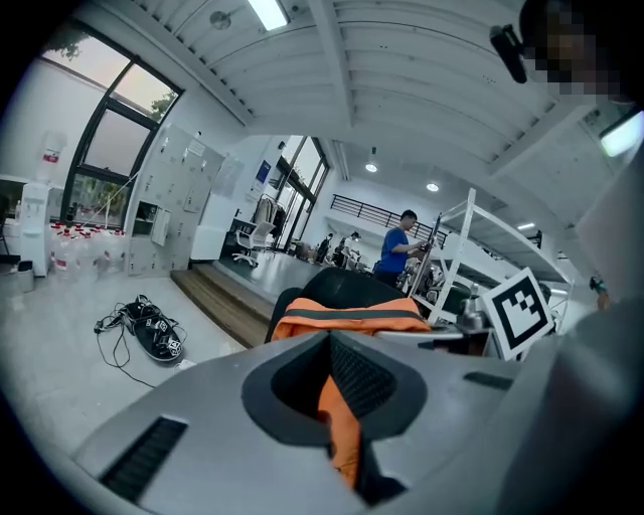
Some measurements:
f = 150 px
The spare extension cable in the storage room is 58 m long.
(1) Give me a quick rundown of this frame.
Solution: A fisheye view of a bright, high-ceilinged workspace with a person in a blue shirt standing near a white frame, lockers and bottles on the left, and grey equipment with orange fabric up close.
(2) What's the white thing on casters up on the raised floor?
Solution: An office chair
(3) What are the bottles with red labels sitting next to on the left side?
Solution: They're on the floor next to the white water dispenser, below the window.
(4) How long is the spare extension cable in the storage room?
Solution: The spare extension cable is 58 m long.
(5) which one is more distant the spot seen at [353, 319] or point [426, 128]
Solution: Point [426, 128].
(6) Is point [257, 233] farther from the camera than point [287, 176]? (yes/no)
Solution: No.
